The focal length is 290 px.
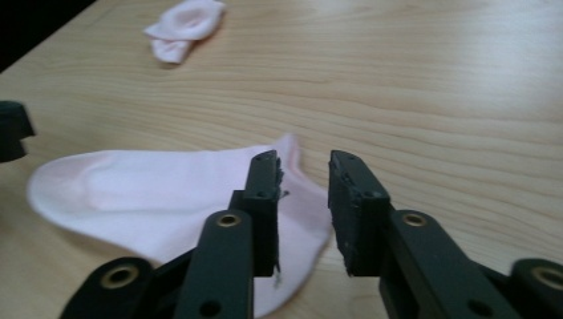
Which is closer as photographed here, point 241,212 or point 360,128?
point 241,212

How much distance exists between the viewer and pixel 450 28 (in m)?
0.201

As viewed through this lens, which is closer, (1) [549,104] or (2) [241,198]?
(2) [241,198]

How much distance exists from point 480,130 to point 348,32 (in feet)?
0.424

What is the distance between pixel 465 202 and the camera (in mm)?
129

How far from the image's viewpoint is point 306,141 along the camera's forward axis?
176mm

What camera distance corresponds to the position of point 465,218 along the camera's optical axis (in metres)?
0.125

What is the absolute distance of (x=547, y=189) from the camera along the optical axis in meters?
0.123

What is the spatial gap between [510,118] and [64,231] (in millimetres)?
271

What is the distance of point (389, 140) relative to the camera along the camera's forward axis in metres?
0.159

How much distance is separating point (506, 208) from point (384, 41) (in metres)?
0.141

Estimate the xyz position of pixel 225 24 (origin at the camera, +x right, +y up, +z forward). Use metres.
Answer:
(-0.058, 0.140, 0.299)

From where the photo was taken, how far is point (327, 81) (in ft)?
0.664

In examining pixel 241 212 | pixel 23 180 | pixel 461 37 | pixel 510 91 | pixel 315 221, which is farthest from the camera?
pixel 23 180

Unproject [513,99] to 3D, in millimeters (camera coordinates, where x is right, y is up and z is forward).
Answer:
(124, 32, 153)

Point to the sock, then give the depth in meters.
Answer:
[292, 200], 0.146 meters

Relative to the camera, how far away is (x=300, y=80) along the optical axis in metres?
0.211

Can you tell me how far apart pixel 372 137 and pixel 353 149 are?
0.013 meters
